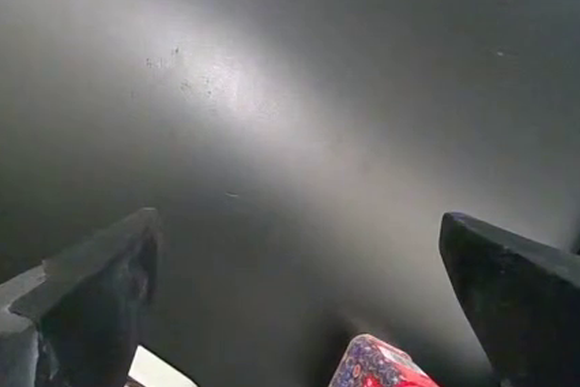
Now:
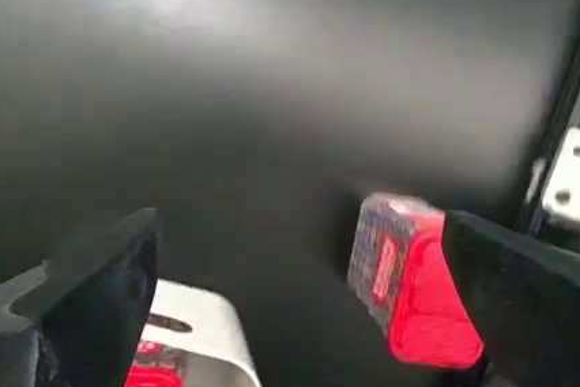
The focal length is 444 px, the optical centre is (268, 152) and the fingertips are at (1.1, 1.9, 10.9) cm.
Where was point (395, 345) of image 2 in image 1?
out of view
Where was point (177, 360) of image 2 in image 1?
out of view
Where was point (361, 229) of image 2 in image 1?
[345, 361]
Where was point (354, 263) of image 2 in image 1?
out of view
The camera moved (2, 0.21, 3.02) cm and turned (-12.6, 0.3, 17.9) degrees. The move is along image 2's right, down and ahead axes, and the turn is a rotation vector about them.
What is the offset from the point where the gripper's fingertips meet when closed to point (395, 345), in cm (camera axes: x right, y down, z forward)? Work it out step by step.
Match in image 1: out of view, so can't triangulate
Depth ~ 21.2 cm
Right of the camera = (x - centre x) * depth / focal length = (395 - 268) * 21.2 / 444 = 6.1 cm
Down from the camera = (y - centre y) * depth / focal length = (345 - 152) * 21.2 / 444 = 9.2 cm
From the fingertips = (right, down, depth) - fingertips = (6.1, 9.2, 21.2) - (1.1, 1.9, 10.9) = (5.0, 7.3, 10.3) cm
Between the fingers? no
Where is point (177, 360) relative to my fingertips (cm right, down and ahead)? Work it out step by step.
Match in image 1: out of view, so can't triangulate
Depth ~ 21.2 cm
Right of the camera = (x - centre x) * depth / focal length = (177 - 268) * 21.2 / 444 = -4.3 cm
Down from the camera = (y - centre y) * depth / focal length = (360 - 152) * 21.2 / 444 = 9.9 cm
From the fingertips = (right, down, depth) - fingertips = (-4.3, 9.9, 21.2) - (1.1, 1.9, 10.9) = (-5.4, 8.0, 10.3) cm
Between the fingers? no
